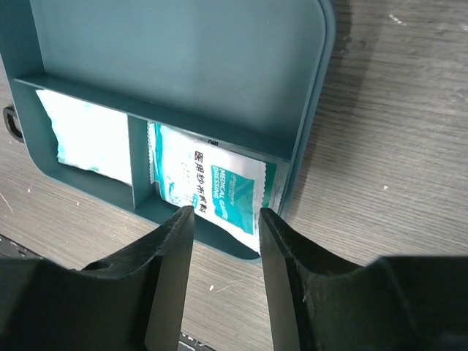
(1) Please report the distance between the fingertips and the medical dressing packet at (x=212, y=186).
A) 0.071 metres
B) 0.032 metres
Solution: B) 0.032 metres
